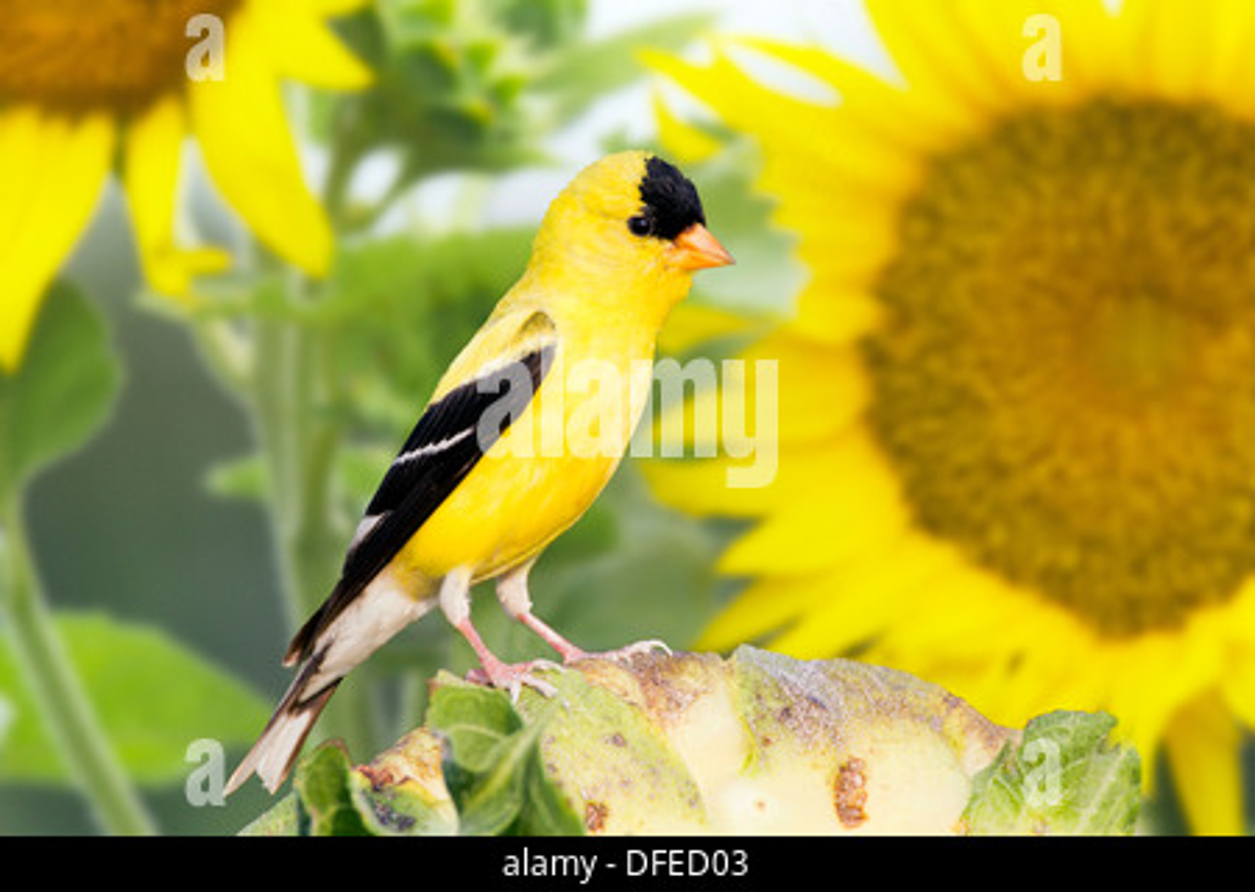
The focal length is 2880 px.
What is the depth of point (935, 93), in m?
0.594
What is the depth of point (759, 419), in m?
0.624
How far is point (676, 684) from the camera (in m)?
0.406
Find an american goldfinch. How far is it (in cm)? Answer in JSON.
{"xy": [506, 436], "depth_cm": 47.0}
